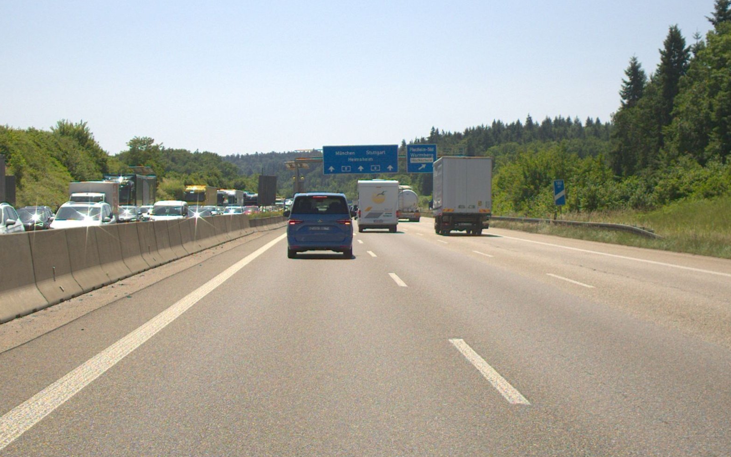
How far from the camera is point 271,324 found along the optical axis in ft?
65.3

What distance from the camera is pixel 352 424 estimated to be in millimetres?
11053

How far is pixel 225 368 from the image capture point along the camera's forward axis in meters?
14.7

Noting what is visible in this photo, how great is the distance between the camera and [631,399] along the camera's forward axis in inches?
494

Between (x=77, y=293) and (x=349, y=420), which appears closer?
(x=349, y=420)

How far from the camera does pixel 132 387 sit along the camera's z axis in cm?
1316

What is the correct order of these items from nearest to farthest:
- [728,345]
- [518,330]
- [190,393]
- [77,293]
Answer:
[190,393]
[728,345]
[518,330]
[77,293]

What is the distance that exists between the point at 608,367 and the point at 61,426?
20.2 feet

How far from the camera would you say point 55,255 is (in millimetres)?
24517

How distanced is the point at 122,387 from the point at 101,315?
862cm

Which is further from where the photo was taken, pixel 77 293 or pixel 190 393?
pixel 77 293

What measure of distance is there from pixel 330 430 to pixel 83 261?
1722 centimetres

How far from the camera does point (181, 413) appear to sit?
1156 centimetres

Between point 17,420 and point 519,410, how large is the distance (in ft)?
12.0

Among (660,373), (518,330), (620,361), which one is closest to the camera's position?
(660,373)

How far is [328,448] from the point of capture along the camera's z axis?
9915 millimetres

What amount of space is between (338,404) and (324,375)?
1933 millimetres

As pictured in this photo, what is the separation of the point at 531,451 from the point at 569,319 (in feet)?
37.3

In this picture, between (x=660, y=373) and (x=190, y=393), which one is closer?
(x=190, y=393)

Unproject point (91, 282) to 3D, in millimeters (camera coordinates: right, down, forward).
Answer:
(-4681, 924, 27190)

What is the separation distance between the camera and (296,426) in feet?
35.6

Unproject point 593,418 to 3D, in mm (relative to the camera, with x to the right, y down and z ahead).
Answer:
(1632, 1350, 11461)

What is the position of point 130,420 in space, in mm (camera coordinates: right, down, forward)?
(-1655, 1341, 11210)
